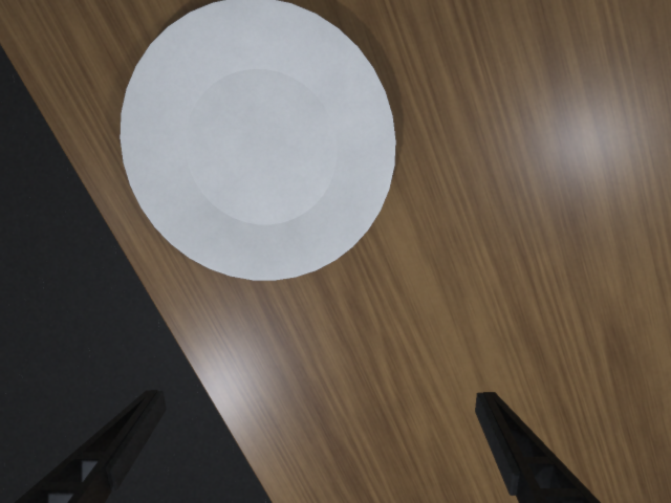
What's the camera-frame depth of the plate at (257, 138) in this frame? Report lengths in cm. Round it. 40 cm
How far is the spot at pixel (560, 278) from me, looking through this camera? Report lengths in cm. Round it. 44 cm
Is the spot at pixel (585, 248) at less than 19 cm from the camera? No
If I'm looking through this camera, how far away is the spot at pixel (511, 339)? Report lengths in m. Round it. 0.46 m
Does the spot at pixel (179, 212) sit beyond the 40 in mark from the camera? No
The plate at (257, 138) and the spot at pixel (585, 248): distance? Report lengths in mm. 336 mm
